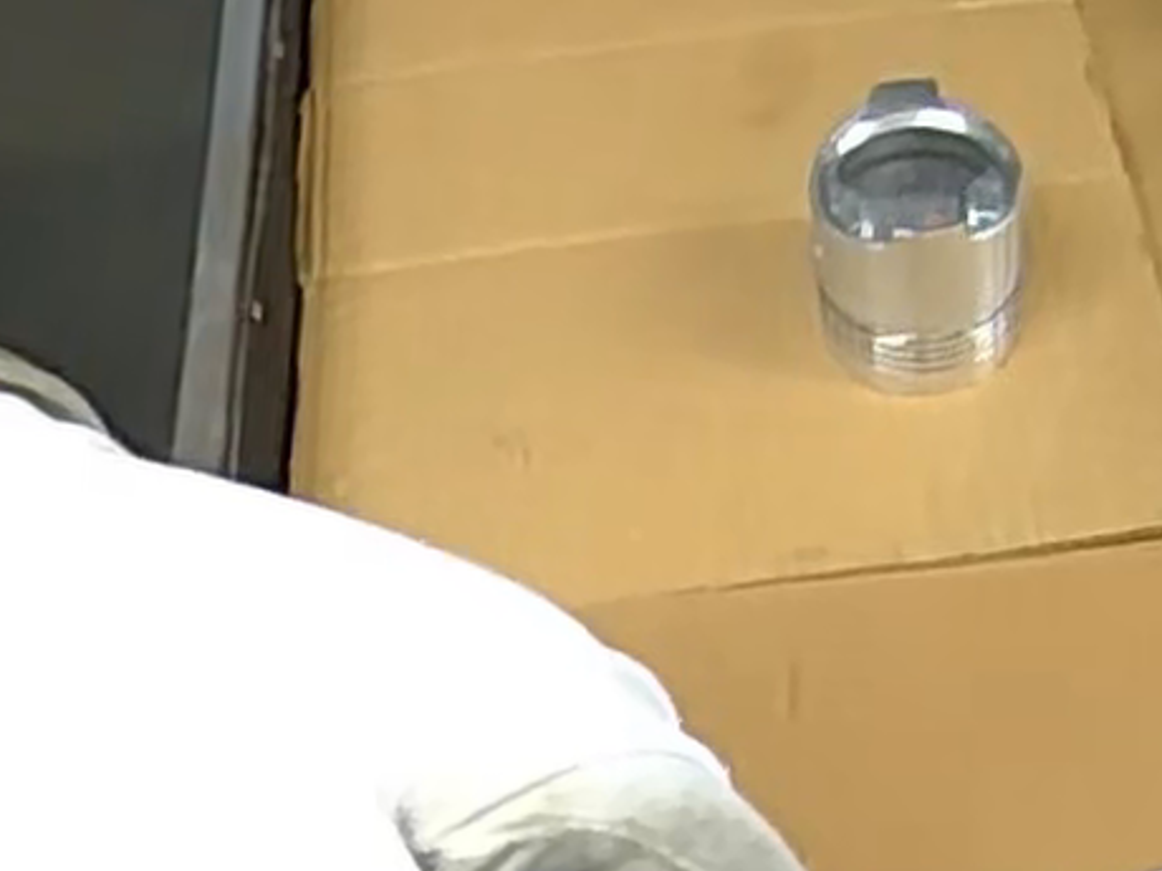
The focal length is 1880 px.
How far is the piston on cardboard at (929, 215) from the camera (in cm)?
77.4
